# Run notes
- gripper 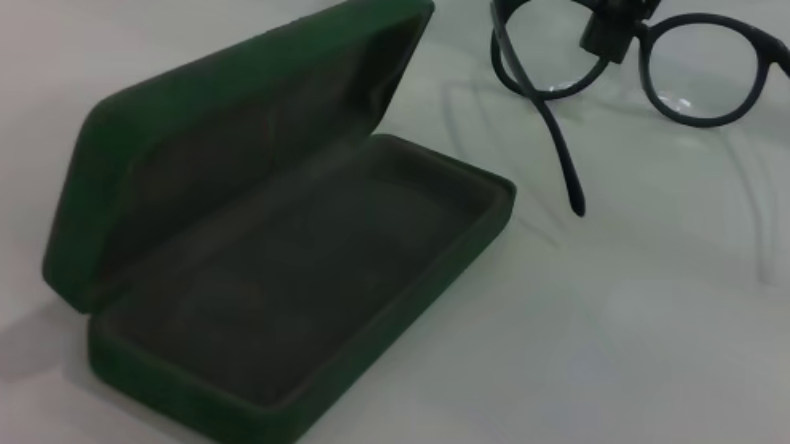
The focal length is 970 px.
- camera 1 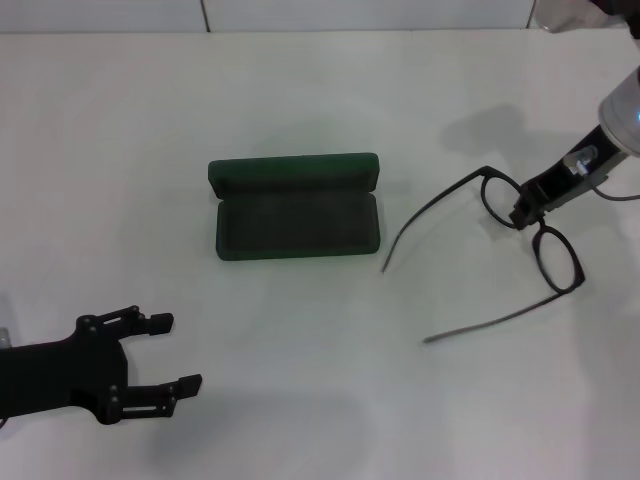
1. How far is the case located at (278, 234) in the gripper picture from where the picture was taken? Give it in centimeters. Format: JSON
{"value_cm": 31.8}
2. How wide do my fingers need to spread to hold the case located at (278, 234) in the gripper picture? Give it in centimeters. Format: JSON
{"value_cm": 9.9}
